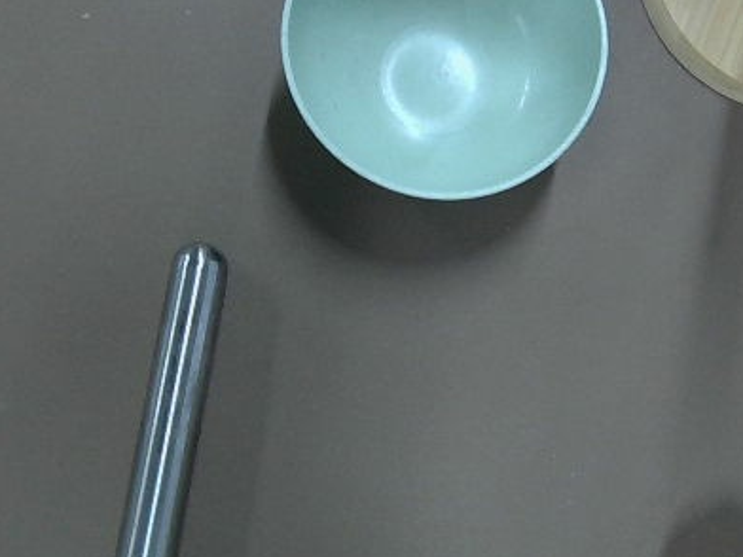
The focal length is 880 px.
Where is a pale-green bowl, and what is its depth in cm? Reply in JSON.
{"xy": [444, 21], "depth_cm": 40.3}
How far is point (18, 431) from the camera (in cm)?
37.9
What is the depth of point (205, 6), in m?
0.410
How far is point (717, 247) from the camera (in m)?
0.410
